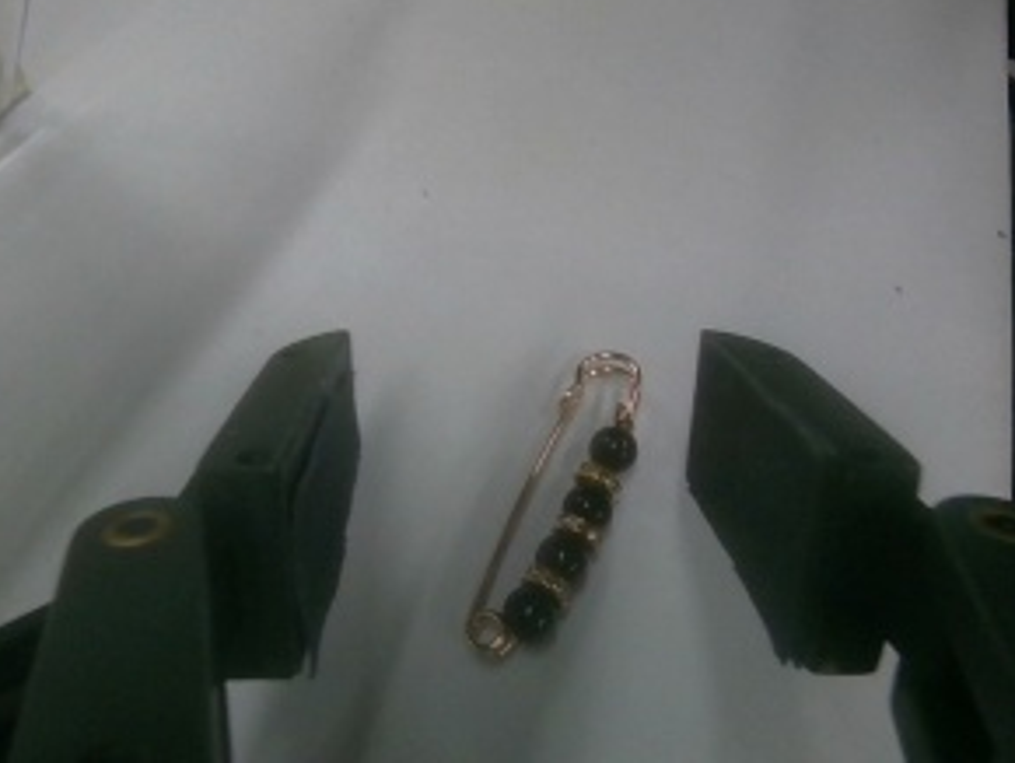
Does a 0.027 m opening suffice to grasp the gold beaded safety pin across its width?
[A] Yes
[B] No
A
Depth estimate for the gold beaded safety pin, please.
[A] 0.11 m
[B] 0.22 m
A
